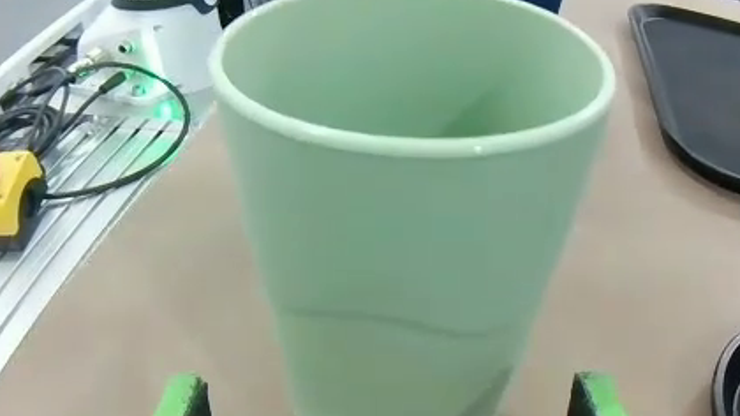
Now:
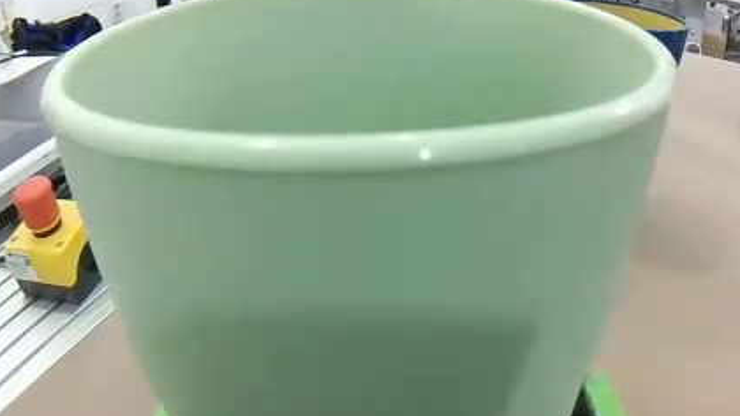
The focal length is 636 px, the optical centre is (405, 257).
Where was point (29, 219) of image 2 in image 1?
out of view
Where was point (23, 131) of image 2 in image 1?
out of view
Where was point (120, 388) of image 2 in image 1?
[123, 311]
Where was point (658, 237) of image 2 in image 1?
hidden
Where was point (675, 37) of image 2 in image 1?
out of view
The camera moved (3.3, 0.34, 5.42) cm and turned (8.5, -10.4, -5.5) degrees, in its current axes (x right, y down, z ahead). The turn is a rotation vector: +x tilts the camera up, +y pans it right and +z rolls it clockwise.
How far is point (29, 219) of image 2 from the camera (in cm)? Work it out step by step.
Match in image 1: out of view, so can't triangulate
Estimated depth ~ 47.6 cm
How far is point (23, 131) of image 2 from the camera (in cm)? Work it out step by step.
Match in image 1: out of view, so can't triangulate
Estimated depth ~ 71.0 cm
